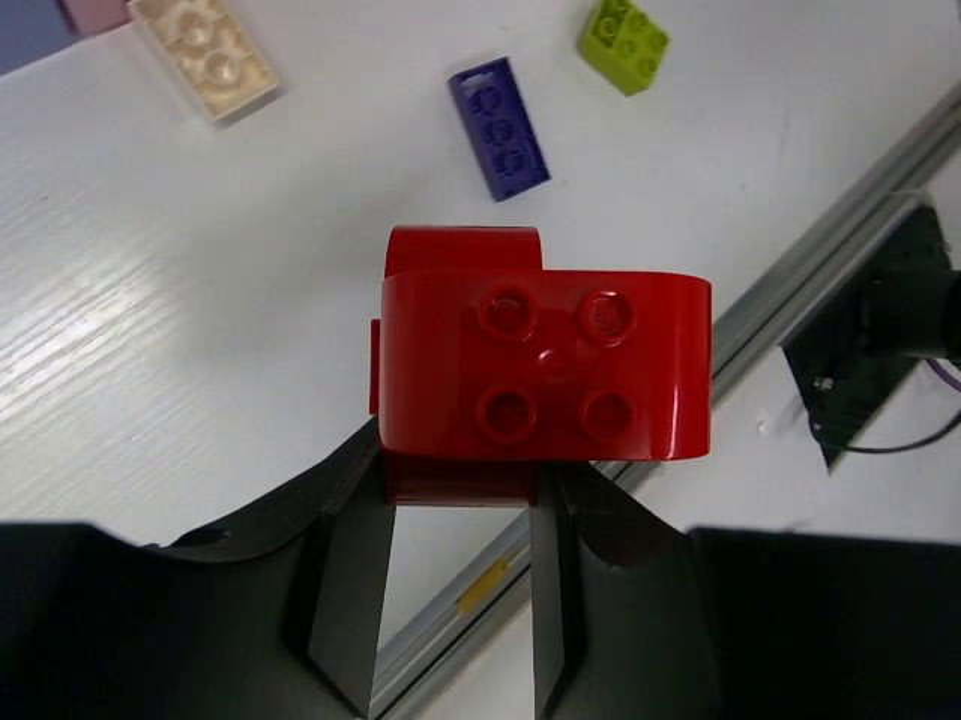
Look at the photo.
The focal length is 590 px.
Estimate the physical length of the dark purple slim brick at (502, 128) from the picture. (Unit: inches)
2.5 in

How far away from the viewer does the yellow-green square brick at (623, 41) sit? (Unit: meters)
0.308 m

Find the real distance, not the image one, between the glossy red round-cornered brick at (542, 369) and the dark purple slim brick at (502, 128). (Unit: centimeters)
23.7 cm

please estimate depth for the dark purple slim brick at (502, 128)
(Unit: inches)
11.8 in

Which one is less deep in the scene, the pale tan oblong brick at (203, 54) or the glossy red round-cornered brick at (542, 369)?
The glossy red round-cornered brick

